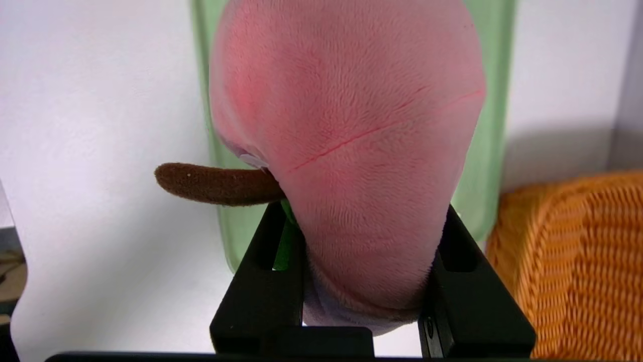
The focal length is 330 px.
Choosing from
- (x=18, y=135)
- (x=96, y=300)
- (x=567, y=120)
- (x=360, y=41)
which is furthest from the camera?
(x=567, y=120)

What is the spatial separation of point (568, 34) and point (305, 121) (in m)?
0.376

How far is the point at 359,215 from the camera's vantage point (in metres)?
0.074

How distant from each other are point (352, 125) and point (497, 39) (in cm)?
30.1

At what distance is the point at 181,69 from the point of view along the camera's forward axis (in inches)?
9.34

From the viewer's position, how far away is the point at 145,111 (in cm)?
23.8

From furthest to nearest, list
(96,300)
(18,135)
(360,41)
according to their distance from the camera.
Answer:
(96,300)
(18,135)
(360,41)

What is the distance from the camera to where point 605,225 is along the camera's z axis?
1.184 feet

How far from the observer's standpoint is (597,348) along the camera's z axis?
1.266ft

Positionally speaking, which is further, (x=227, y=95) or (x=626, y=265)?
(x=626, y=265)

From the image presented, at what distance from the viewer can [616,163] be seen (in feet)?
1.211

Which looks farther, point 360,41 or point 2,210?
point 2,210

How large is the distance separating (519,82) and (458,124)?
0.312 metres

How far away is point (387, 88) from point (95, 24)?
0.243 m

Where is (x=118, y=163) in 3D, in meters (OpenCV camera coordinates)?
(-0.153, -0.015, 0.241)

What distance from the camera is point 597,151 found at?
0.370m

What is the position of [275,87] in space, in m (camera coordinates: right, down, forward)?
(-0.011, -0.021, 0.071)

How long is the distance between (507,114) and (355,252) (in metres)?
0.313

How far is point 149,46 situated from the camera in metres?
0.228

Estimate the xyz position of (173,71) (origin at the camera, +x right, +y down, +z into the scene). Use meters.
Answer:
(-0.110, -0.082, 0.236)

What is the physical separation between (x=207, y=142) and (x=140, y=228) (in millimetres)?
86

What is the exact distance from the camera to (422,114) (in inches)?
2.55

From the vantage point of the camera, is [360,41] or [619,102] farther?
[619,102]
